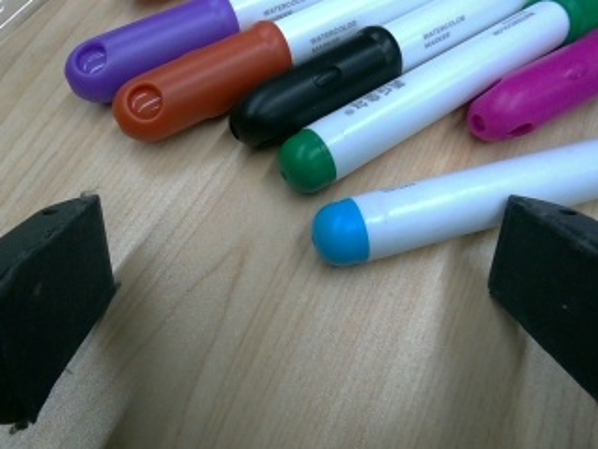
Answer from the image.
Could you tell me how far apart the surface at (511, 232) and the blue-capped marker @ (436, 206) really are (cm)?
1.6
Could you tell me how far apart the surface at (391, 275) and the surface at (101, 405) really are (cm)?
7.0
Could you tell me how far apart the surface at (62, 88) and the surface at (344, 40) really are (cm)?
8.2
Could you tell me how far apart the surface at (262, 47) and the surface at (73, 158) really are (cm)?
5.8
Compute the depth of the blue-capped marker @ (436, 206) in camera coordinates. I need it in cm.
9.2
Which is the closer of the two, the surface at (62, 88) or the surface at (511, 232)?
surface at (511, 232)
